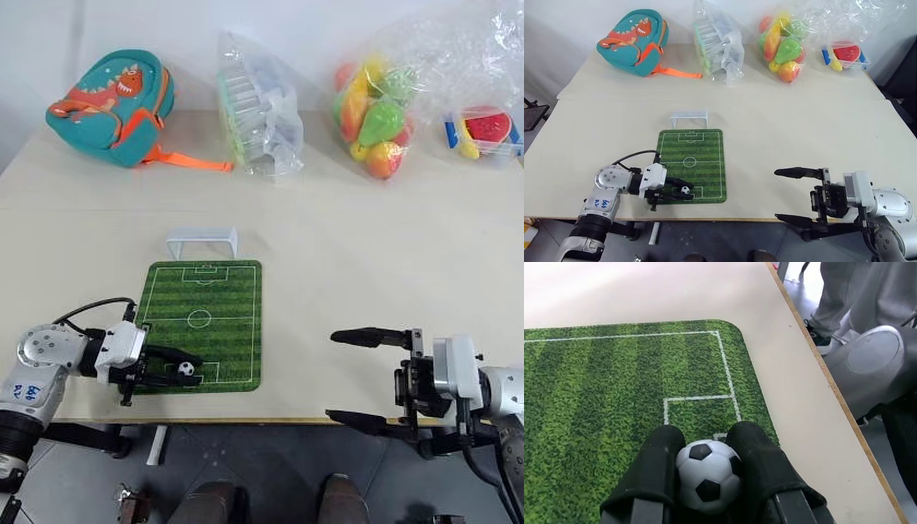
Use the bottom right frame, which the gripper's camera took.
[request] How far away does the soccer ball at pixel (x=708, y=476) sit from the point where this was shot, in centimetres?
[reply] 7.6 centimetres
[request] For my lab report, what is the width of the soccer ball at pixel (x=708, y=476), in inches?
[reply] 0.6 inches
